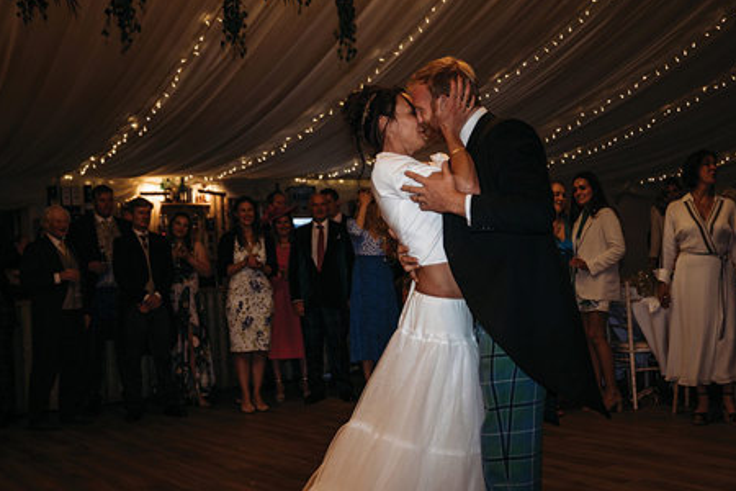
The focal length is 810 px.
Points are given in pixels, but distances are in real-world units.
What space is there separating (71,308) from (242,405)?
140cm

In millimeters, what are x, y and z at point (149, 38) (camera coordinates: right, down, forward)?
(-1654, -1569, 6312)

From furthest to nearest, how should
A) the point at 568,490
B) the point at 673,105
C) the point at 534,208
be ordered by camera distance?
the point at 673,105
the point at 568,490
the point at 534,208

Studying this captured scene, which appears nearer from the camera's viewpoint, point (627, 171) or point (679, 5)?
point (679, 5)

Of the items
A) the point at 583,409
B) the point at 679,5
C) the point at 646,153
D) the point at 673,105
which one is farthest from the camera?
the point at 646,153

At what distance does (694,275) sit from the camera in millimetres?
4625

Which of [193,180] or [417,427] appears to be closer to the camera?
[417,427]

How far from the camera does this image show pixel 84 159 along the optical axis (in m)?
9.80

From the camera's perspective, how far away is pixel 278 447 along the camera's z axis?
455 centimetres

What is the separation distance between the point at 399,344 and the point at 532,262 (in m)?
0.44

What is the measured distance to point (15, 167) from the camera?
1002cm

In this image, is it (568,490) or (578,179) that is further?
(578,179)

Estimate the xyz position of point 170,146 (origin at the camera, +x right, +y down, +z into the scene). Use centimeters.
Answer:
(-231, -116, 969)

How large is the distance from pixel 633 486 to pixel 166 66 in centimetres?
527

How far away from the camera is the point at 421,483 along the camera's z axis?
6.62 ft

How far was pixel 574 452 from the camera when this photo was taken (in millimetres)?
4004

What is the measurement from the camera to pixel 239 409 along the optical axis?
6123 mm

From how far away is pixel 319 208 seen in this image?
6.33 meters

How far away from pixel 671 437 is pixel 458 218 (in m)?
2.87

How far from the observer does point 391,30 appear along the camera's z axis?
657 cm

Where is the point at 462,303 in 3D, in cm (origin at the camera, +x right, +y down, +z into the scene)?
(25, 16, 215)

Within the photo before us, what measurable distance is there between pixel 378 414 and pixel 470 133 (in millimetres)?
789

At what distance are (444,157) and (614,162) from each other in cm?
1039
